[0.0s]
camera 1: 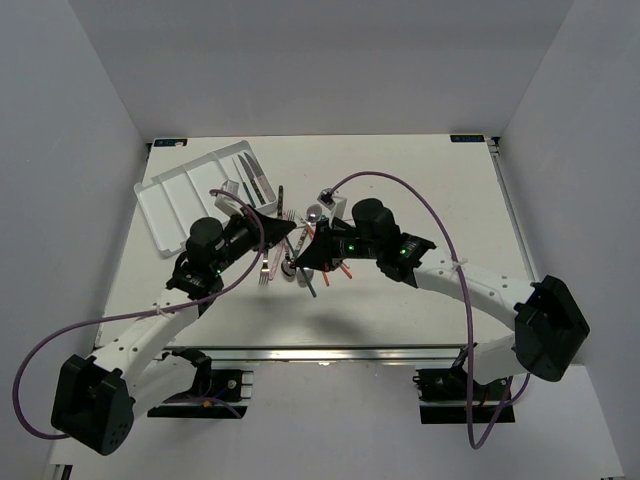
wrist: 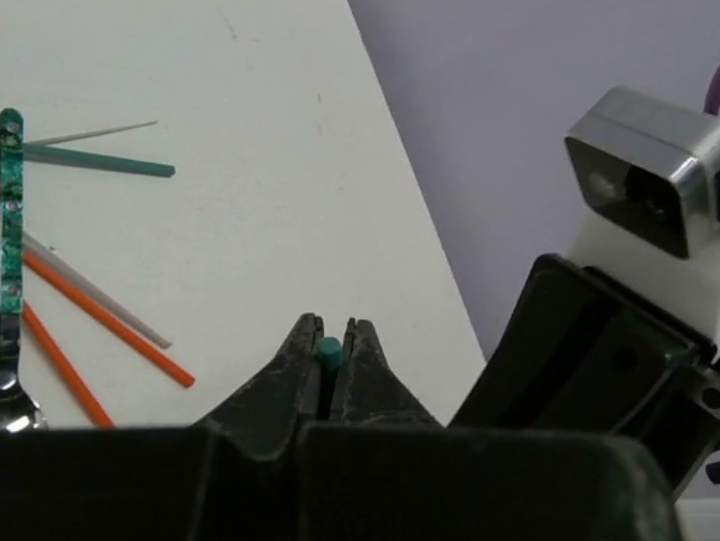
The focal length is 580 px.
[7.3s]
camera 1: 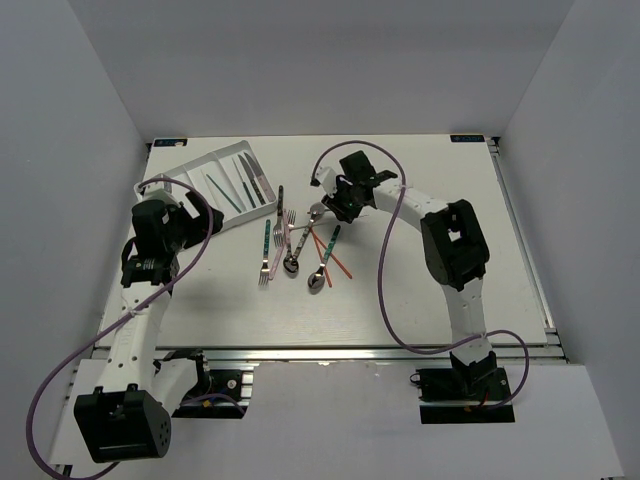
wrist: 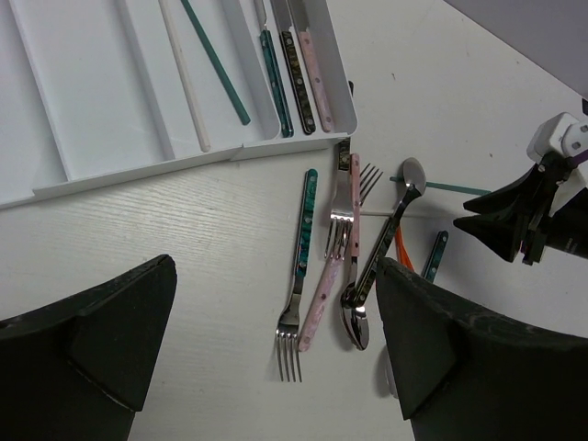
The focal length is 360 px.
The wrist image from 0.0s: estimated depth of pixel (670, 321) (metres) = 0.180
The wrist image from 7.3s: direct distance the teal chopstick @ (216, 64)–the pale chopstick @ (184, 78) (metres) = 0.036
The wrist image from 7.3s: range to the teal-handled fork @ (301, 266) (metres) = 0.362
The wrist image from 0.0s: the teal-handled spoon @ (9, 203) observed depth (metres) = 0.305
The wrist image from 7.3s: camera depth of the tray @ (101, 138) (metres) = 0.301
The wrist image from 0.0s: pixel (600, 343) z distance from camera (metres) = 0.173
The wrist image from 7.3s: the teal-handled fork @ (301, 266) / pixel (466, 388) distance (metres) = 0.290
